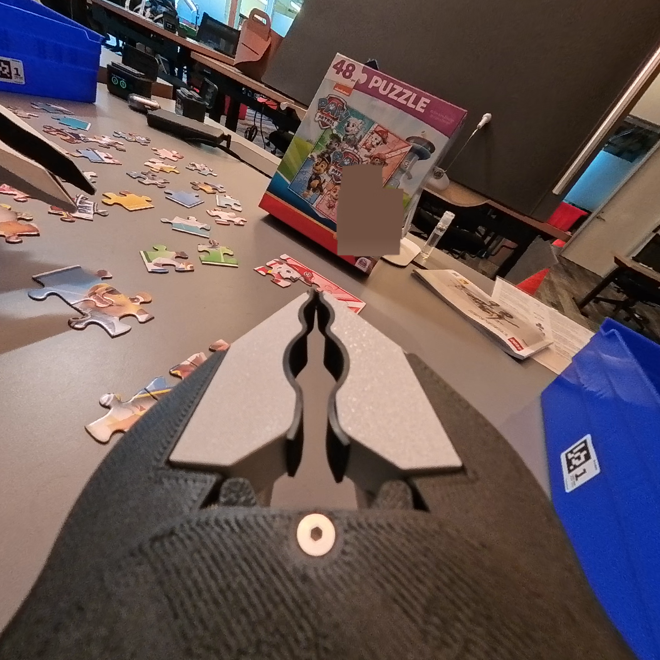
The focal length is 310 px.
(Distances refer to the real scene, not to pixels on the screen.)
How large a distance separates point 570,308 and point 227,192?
4233 mm

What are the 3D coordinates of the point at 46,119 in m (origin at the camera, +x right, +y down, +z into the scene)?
(-0.395, -0.294, 0.404)

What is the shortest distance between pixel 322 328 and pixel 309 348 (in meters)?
0.143

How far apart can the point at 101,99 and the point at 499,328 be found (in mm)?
821

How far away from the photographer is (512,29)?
373 millimetres

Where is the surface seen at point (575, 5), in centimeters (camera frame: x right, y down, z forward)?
(28.0, -37.3, 35.5)

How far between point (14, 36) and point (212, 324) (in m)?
0.543

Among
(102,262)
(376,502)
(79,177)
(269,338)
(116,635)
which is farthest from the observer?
(102,262)

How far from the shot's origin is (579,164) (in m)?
0.368

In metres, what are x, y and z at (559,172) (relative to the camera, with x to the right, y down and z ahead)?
(0.271, -0.189, 0.374)

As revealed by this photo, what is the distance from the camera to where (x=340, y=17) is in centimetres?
43.3

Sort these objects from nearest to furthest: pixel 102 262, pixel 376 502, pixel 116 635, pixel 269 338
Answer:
pixel 116 635, pixel 376 502, pixel 269 338, pixel 102 262

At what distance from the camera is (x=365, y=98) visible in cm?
37.2

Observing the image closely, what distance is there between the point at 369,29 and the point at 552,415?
0.539m

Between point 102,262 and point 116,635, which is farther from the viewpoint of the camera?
point 102,262

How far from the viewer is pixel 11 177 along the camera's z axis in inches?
6.52

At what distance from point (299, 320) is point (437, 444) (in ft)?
0.195

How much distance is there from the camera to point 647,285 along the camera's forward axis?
365.2cm

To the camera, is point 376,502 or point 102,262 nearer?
point 376,502

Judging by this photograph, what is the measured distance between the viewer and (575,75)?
360mm

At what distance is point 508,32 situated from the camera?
0.375 m

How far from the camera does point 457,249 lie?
2105mm

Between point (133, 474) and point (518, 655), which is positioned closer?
point (518, 655)
